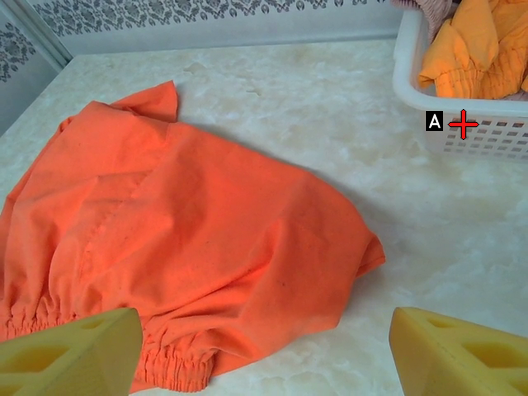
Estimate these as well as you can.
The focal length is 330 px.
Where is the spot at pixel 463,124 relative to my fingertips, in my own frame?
16.6 centimeters to the right, 1.3 centimeters up, 20.0 centimeters forward

